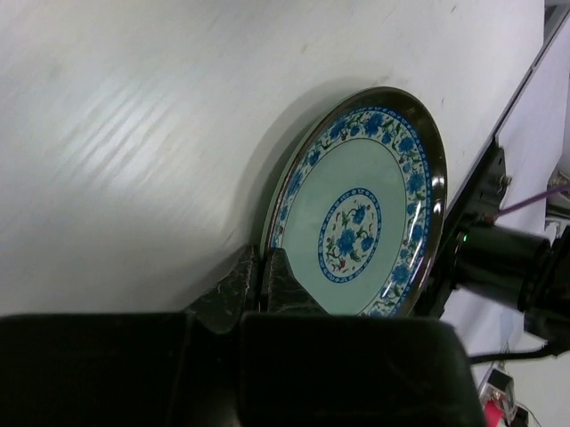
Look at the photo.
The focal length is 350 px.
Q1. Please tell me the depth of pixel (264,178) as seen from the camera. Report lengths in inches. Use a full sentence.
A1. From the viewpoint of this photo, pixel (264,178) is 5.7 inches away.

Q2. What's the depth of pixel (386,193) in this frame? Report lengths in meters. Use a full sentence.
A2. Looking through the camera, pixel (386,193) is about 0.201 meters away.

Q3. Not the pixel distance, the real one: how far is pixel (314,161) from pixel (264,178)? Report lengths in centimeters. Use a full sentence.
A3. From pixel (314,161) to pixel (264,178) it is 2.6 centimeters.

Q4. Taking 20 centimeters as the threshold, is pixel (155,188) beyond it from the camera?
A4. No.

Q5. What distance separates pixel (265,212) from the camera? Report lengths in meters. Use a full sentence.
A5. The distance from the camera to pixel (265,212) is 0.151 meters.

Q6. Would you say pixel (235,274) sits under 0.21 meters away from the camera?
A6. Yes.

